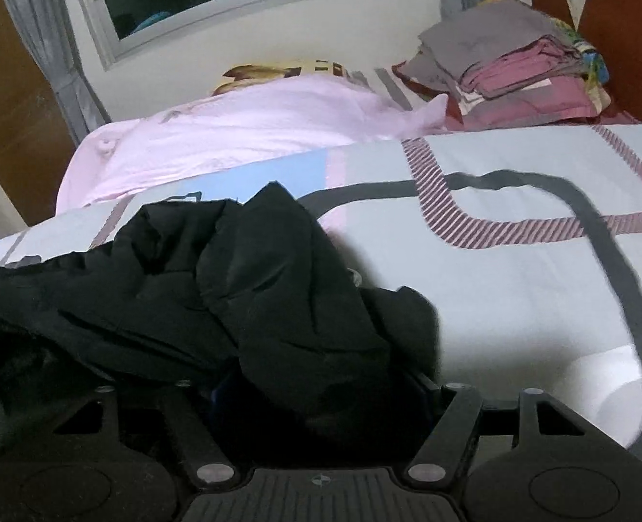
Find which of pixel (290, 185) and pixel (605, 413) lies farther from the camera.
Pixel (290, 185)
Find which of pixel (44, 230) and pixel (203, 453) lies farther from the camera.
Pixel (44, 230)
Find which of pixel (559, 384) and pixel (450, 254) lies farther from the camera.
Pixel (450, 254)
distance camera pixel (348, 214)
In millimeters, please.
Around 268 mm
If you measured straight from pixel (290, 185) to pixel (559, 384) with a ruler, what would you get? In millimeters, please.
Around 259 mm
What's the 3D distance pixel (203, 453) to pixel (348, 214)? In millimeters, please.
Around 225 mm
